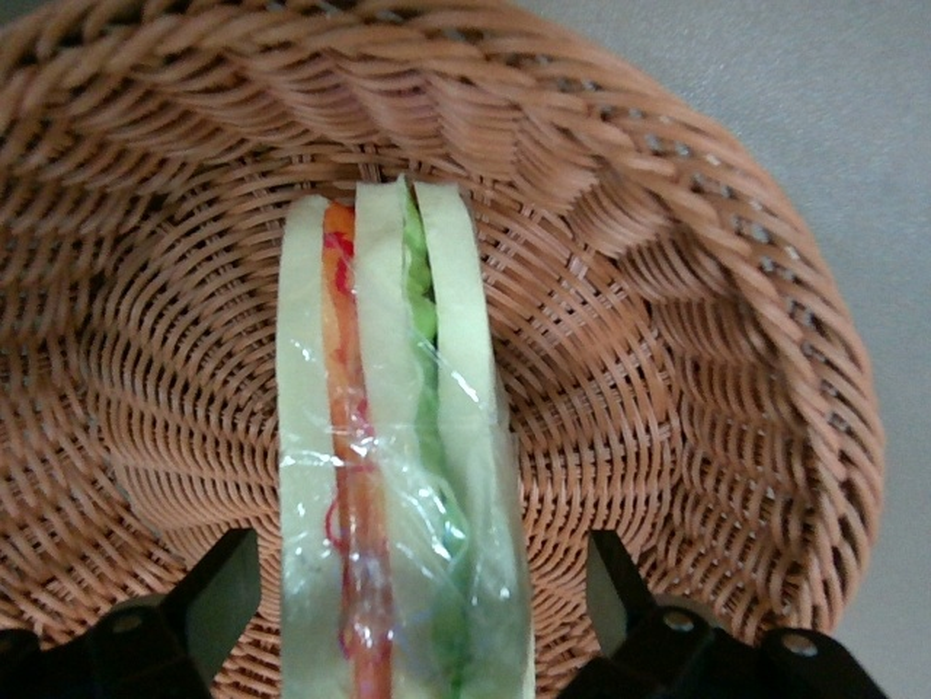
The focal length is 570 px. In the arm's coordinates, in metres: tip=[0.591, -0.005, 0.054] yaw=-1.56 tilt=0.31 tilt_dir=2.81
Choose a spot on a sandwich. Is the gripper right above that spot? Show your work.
Sandwich: pixel (394, 466)
Spot straight below the gripper: (447, 448)
Gap right in the image ≈ -0.002 m
Gap up in the image ≈ 0.045 m (measured in the arm's xy plane; from this camera angle, the point appears below the landing spot)
Image right, in the arm's axes = (cos(yaw), sin(yaw)) = (cos(-1.56), sin(-1.56)) = (0.011, -1.000)
Image up, in the arm's axes = (-sin(yaw), cos(yaw)) = (1.000, 0.011)
Move = gap right × image right + gap up × image up = -0.002 × (0.011, -1.000) + 0.045 × (1.000, 0.011) = (0.045, 0.002) m
Target = tip + move = (0.591, -0.005) + (0.045, 0.002) = (0.636, -0.003) m
Distance to move = √(0.045² + 0.002²) = 0.045 m
Lined up (within 0.02 m)? 0.045 ≥ 0.02, so no
